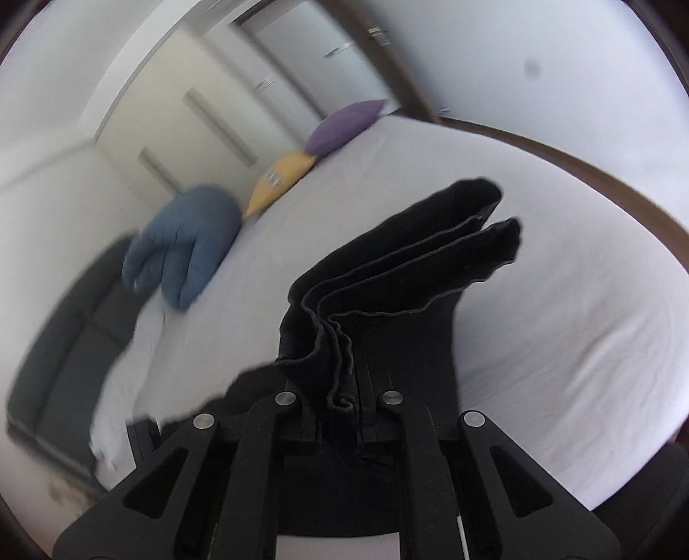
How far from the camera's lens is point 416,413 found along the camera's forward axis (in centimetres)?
7.4

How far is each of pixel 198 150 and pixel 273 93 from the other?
105.3cm

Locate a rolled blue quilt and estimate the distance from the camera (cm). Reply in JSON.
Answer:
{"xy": [190, 241], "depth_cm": 100.3}

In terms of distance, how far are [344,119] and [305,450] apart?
4.045 feet

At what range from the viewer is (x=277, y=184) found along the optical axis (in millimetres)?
1167

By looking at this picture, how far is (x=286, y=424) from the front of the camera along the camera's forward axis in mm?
74

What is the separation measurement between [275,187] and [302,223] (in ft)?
1.85

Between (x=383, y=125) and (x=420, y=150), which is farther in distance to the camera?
(x=383, y=125)

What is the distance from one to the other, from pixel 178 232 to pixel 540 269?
1.16m

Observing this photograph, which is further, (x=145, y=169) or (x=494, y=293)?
(x=145, y=169)

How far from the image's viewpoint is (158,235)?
2.895 feet

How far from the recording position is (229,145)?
220.3 centimetres

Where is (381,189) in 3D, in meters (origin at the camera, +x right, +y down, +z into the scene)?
(0.087, -0.200, 0.529)

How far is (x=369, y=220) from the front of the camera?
47.8 centimetres

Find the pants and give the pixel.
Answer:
(409, 259)

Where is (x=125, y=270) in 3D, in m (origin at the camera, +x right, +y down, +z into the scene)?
(-0.894, -0.064, 0.861)

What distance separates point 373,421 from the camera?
0.244 ft

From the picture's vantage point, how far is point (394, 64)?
1.68 metres

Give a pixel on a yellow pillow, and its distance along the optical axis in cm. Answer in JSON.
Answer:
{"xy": [284, 177], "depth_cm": 115.3}

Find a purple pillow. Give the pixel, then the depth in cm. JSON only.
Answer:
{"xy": [345, 125], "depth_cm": 102.6}

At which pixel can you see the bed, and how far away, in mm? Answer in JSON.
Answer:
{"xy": [560, 302], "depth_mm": 176}

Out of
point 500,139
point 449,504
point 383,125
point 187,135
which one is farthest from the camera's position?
point 187,135

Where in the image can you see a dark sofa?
(65, 336)
